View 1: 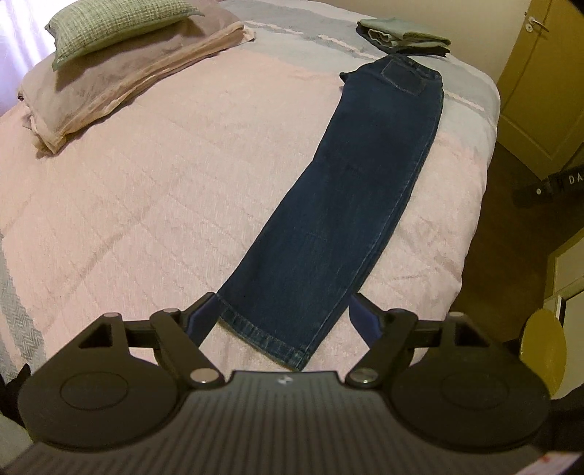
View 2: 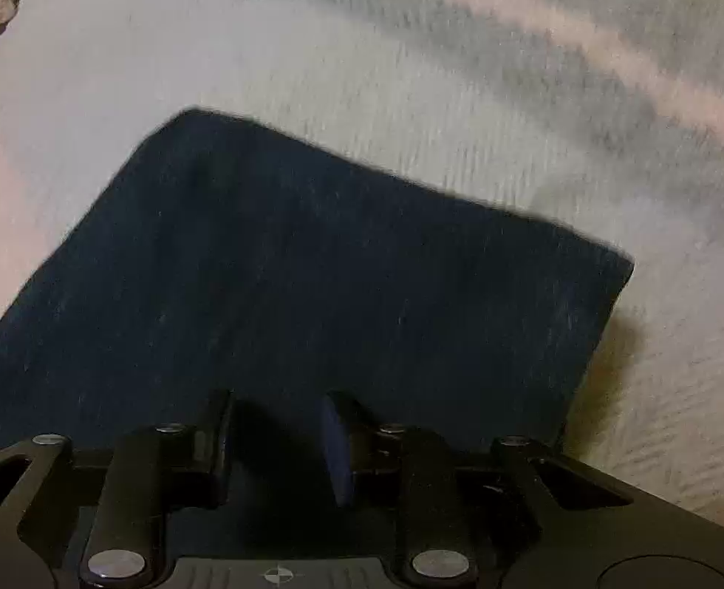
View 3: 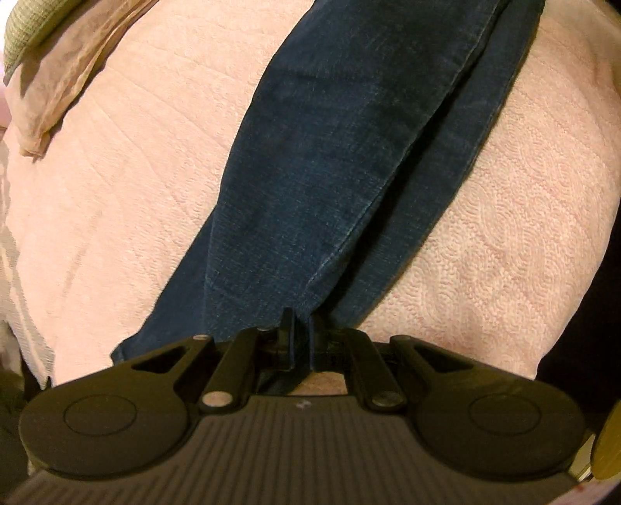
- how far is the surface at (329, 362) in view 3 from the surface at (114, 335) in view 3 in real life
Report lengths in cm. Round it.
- 27 cm
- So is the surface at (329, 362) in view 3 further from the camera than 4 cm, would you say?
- Yes
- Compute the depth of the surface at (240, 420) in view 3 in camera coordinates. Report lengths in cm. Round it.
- 6 cm
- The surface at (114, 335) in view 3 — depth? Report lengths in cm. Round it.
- 25 cm
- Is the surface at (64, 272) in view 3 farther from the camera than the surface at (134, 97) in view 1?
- No
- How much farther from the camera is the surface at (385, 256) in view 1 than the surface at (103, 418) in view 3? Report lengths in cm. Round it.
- 31 cm
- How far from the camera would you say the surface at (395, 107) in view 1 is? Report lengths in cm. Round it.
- 51 cm
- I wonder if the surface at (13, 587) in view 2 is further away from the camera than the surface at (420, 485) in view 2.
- No
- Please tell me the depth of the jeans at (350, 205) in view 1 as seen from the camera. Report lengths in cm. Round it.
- 38 cm
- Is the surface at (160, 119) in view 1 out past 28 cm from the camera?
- Yes
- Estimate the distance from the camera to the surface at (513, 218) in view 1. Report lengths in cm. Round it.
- 119 cm
